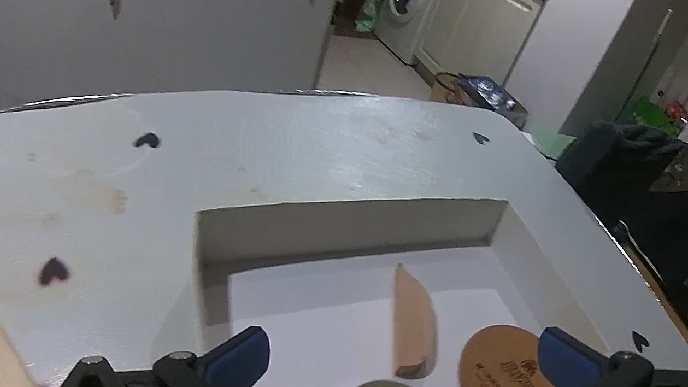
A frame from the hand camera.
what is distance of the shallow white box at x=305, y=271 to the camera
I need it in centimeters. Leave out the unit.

30.3

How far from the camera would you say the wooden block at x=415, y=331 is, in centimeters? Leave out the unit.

28.0

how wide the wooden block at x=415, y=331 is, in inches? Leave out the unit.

1.2

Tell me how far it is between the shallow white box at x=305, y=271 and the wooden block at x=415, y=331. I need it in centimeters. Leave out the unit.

9.4

